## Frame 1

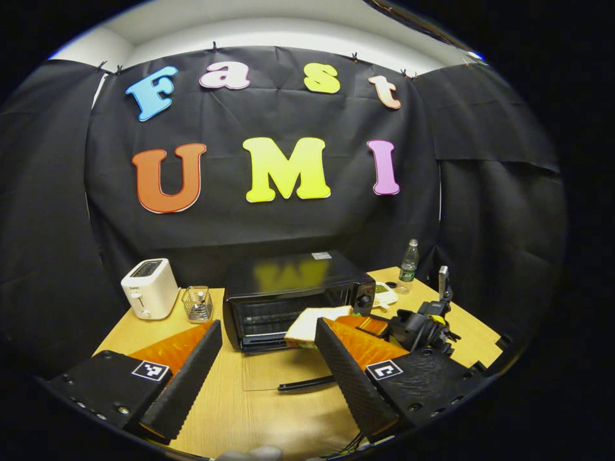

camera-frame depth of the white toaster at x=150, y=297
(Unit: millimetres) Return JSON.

{"estimate_mm": 437}

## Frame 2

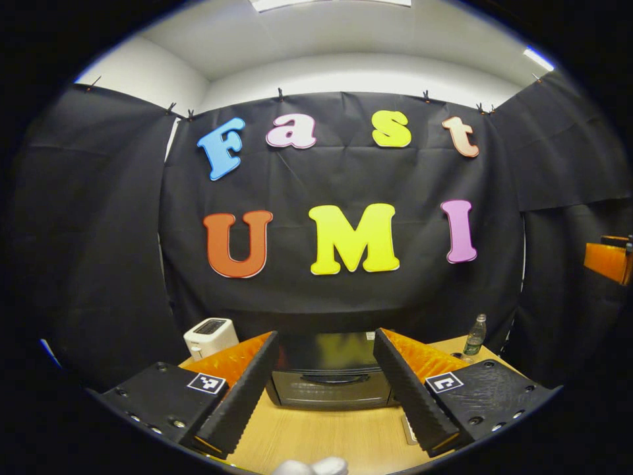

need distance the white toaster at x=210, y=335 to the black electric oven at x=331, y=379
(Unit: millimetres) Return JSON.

{"estimate_mm": 444}

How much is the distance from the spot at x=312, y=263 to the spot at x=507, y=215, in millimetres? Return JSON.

{"estimate_mm": 1038}

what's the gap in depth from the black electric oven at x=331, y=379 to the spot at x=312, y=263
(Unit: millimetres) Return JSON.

{"estimate_mm": 484}

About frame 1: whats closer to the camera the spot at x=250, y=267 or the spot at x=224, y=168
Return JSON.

{"estimate": "spot at x=250, y=267"}

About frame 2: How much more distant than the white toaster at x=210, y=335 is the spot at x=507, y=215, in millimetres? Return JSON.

{"estimate_mm": 189}

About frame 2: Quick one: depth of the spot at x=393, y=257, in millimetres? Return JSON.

{"estimate_mm": 806}

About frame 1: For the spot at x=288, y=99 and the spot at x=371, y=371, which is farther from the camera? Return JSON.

{"estimate": "spot at x=288, y=99"}

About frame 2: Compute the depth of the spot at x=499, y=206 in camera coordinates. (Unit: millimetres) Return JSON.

{"estimate_mm": 768}

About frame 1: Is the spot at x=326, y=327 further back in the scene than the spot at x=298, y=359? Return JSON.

{"estimate": false}

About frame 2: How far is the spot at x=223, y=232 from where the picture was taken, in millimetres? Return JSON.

{"estimate_mm": 858}

